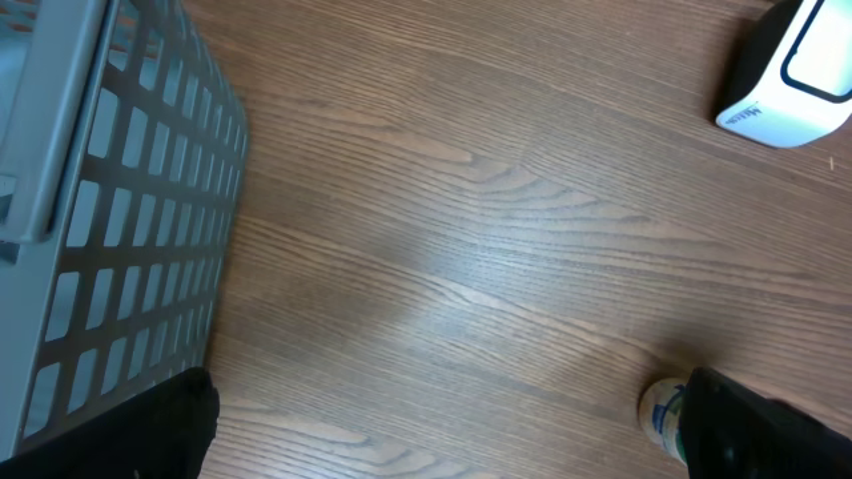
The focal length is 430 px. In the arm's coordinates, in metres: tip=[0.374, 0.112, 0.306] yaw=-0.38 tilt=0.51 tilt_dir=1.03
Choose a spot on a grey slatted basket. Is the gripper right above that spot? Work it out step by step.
Grey slatted basket: pixel (120, 190)
Where the gripper would land: (397, 292)
Error right in the image ≈ -0.122 m
Error up in the image ≈ 0.058 m
Image right, in the arm's axes = (cos(yaw), sin(yaw)) = (cos(-0.38), sin(-0.38)) = (0.929, -0.371)
Image up, in the arm's axes = (-sin(yaw), cos(yaw)) = (0.371, 0.929)
Move = error right * image right + error up * image up = -0.122 * (0.929, -0.371) + 0.058 * (0.371, 0.929) = (-0.092, 0.099) m
Target = tip + move = (0.374, 0.112) + (-0.092, 0.099) = (0.282, 0.211) m
Distance to move = sqrt((-0.092)^2 + 0.099^2) = 0.135 m
Lined up (within 0.02 m)? 0.135 >= 0.02, so no
